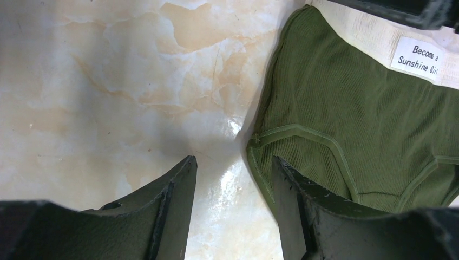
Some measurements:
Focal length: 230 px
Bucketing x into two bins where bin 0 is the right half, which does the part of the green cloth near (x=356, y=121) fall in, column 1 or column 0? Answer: column 0
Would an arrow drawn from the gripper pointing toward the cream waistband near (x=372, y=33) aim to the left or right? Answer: right
